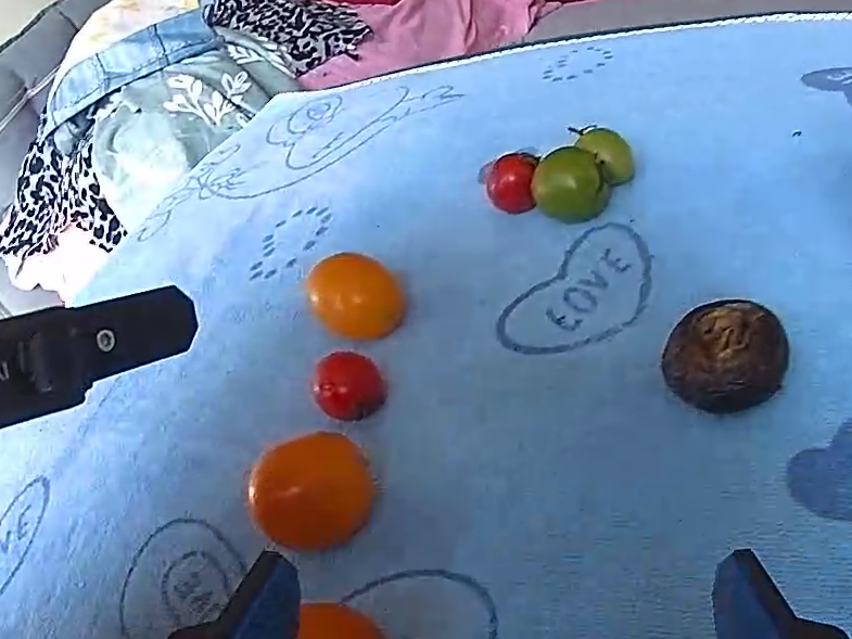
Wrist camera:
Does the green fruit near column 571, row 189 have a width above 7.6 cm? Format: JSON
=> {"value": false}
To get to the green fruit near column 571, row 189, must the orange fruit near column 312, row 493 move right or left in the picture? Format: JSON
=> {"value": "right"}
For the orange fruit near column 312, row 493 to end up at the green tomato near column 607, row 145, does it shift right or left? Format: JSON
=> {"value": "right"}
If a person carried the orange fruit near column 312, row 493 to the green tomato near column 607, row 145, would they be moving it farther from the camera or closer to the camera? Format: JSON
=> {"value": "farther"}
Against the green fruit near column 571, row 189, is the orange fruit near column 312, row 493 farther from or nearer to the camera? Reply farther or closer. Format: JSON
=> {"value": "closer"}
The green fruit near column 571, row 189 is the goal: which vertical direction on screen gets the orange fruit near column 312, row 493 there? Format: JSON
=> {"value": "up"}
